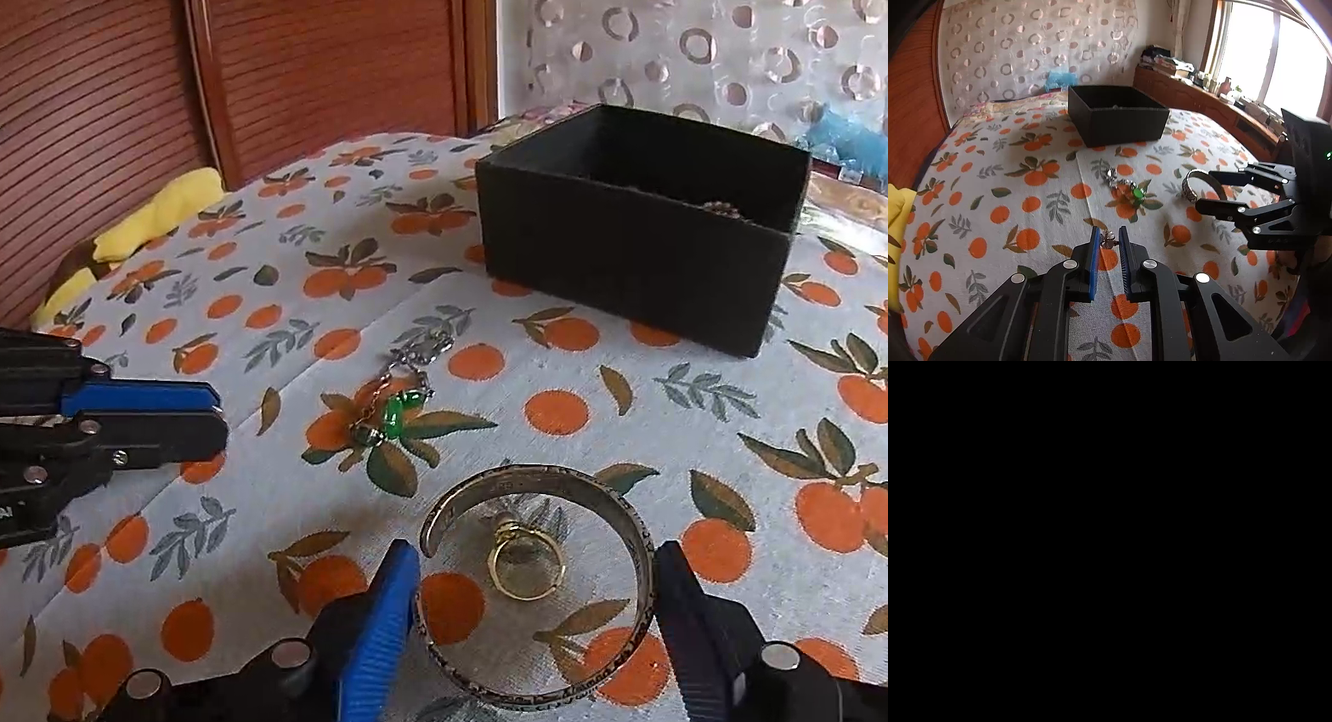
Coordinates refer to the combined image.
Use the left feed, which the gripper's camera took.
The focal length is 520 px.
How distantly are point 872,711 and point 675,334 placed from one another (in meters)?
0.165

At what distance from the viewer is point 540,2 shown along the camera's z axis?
1.817 meters

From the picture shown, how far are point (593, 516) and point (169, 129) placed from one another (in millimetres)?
945

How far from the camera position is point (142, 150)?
2.440 ft

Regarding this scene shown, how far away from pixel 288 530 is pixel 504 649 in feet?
0.248

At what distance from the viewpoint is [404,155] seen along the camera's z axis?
0.404 m

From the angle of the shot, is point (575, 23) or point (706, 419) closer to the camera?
point (706, 419)

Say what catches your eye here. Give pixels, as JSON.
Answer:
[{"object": "metal chain", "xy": [397, 407]}, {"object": "silver cuff bangle", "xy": [628, 525]}, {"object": "gold ring", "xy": [526, 570]}]

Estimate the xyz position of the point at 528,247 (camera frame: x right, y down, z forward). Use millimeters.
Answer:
(35, -48, 216)

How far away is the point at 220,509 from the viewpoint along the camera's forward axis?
0.162m

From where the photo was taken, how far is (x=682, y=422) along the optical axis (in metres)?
0.161

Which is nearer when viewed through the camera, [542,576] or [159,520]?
[542,576]

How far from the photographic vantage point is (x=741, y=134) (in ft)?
0.750

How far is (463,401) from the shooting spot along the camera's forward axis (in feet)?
0.600

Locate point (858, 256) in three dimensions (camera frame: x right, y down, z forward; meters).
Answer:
(0.229, -0.068, 0.225)

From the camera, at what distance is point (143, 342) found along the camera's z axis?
0.251 m

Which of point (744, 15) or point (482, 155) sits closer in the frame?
point (482, 155)
